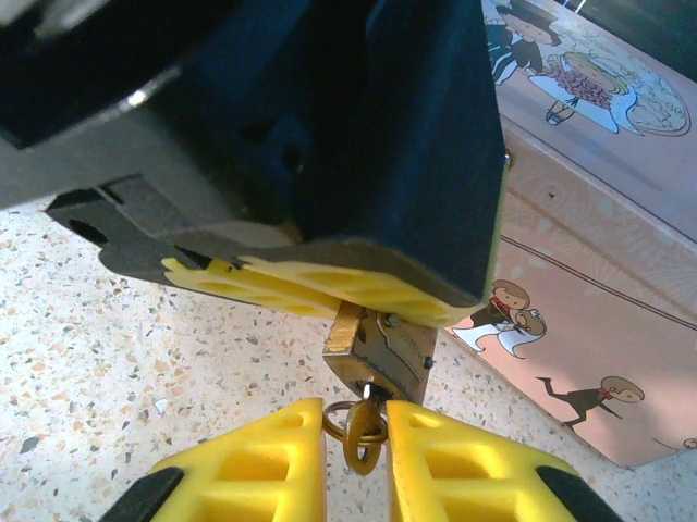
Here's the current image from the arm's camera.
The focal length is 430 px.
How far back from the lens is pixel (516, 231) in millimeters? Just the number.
137
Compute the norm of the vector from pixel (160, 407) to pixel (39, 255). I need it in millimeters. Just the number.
77
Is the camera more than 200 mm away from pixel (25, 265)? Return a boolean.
false
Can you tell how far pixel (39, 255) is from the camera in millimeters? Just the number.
159
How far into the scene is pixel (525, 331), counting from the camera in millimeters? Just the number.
157
